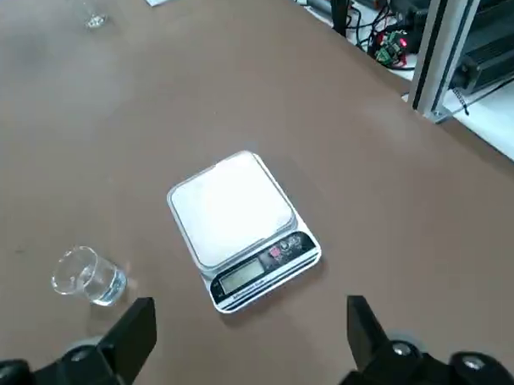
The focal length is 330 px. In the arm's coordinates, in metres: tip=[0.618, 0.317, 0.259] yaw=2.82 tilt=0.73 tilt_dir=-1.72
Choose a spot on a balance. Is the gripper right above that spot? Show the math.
Balance: at (240, 228)
Spot straight below the gripper: (299, 360)
Offset right in the image ≈ -0.065 m
Offset up in the image ≈ 0.150 m
Image right, in the arm's axes = (cos(yaw), sin(yaw)) = (cos(2.82), sin(2.82)) = (-0.949, 0.316)
Image up, in the arm's axes = (-sin(yaw), cos(yaw)) = (-0.316, -0.949)
Move = offset right * image right + offset up * image up = -0.065 * (-0.949, 0.316) + 0.150 * (-0.316, -0.949) = (0.014, -0.163) m
New position = tip + move = (0.618, 0.317) + (0.014, -0.163) = (0.632, 0.154) m
Length of the move = sqrt(0.014^2 + (-0.163)^2) = 0.164 m
Lined up (within 0.02 m)? 0.164 >= 0.02, so no
